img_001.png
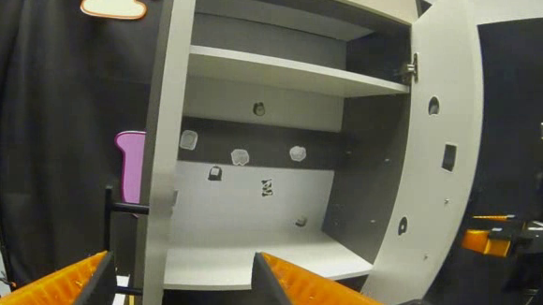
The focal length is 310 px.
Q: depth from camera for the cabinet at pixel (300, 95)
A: Roughly 769 mm
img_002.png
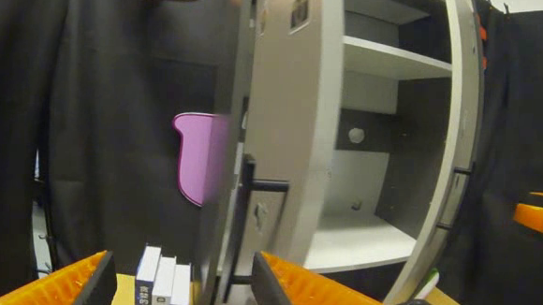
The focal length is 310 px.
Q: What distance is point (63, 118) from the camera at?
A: Roughly 561 mm
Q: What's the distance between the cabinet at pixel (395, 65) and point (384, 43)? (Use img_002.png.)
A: Roughly 213 mm
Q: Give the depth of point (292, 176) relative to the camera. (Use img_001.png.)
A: Roughly 789 mm
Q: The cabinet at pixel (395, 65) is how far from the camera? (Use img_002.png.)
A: Roughly 575 mm
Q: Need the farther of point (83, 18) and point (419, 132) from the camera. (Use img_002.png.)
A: Point (419, 132)
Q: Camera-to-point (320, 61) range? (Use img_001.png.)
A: Roughly 775 mm
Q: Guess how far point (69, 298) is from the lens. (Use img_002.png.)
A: Roughly 83 mm
